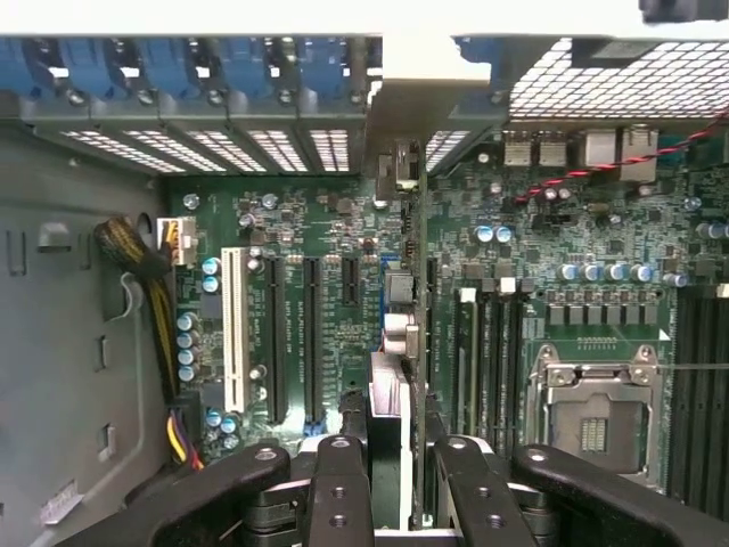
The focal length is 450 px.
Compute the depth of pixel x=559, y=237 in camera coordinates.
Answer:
10 in
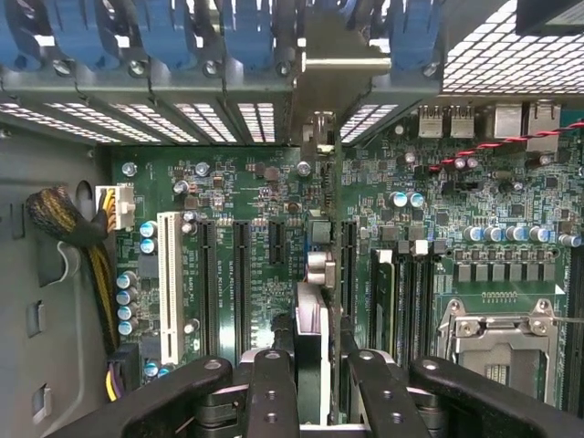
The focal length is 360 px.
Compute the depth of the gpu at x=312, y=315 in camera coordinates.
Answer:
5 in
